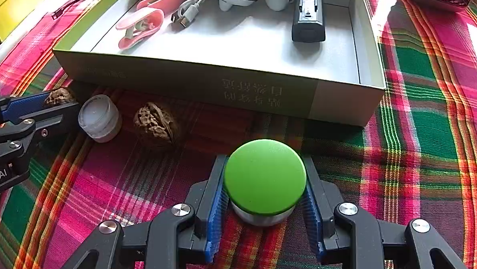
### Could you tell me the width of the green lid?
0.032 metres

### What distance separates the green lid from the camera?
0.093 metres

